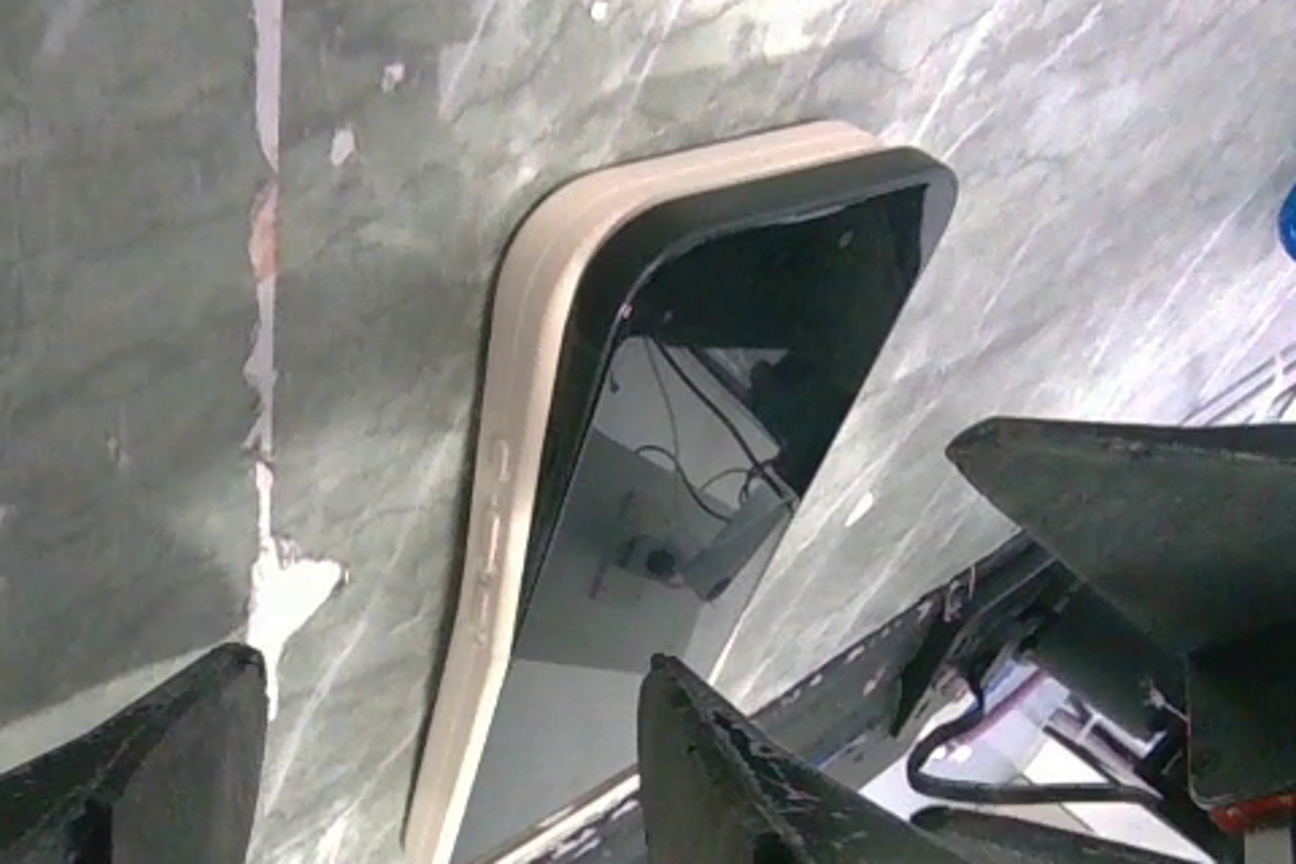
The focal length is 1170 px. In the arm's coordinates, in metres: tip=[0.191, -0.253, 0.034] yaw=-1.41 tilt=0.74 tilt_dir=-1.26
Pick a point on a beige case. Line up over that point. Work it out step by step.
Beige case: pixel (581, 214)
Where the gripper would land: (333, 563)
Offset right in the picture ≈ 0.034 m
Offset up in the picture ≈ 0.046 m
Picture right, in the arm's axes = (cos(yaw), sin(yaw)) = (cos(-1.41), sin(-1.41)) = (0.160, -0.987)
Picture up, in the arm's axes = (-sin(yaw), cos(yaw)) = (0.987, 0.160)
Move = offset right × picture right + offset up × picture up = 0.034 × (0.160, -0.987) + 0.046 × (0.987, 0.160) = (0.051, -0.026) m
Target = tip + move = (0.191, -0.253) + (0.051, -0.026) = (0.242, -0.279) m
Length of the move = √(0.051² + (-0.026)²) = 0.057 m
Lined up before moving (within 0.02 m)? 0.057 ≥ 0.02, so no
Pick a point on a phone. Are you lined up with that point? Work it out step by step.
Phone: pixel (711, 271)
Where the gripper would land: (333, 563)
Offset right in the picture ≈ 0.047 m
Offset up in the picture ≈ 0.038 m
Picture right, in the arm's axes = (cos(yaw), sin(yaw)) = (cos(-1.41), sin(-1.41)) = (0.160, -0.987)
Picture up, in the arm's axes = (-sin(yaw), cos(yaw)) = (0.987, 0.160)
Move = offset right × picture right + offset up × picture up = 0.047 × (0.160, -0.987) + 0.038 × (0.987, 0.160) = (0.045, -0.040) m
Target = tip + move = (0.191, -0.253) + (0.045, -0.040) = (0.236, -0.293) m
Length of the move = √(0.045² + (-0.040)²) = 0.060 m
Lined up (within 0.02 m)? 0.060 ≥ 0.02, so no
